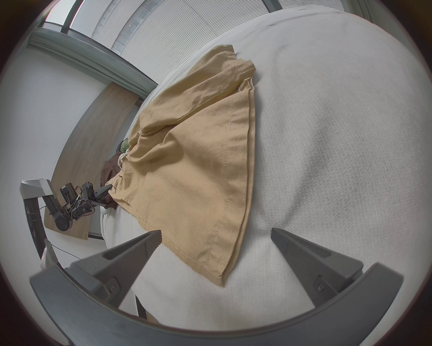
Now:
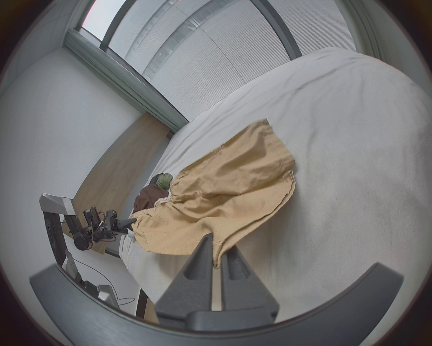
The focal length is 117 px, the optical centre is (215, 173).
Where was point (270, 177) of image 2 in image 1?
[220, 91]
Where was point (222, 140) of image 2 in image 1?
hidden
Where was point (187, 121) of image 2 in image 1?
[156, 84]
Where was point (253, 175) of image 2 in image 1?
[198, 93]
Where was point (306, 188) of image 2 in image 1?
[275, 94]
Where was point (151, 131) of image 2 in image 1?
[118, 101]
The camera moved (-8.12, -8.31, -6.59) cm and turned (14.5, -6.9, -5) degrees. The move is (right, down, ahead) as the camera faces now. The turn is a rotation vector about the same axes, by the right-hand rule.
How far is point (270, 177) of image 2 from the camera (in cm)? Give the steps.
In image 1: (220, 91)
Lens distortion: too large to triangulate
Depth ≈ 23.1 cm
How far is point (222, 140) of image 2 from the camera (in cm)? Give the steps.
In image 1: hidden, so can't triangulate
Depth ≈ 49.7 cm
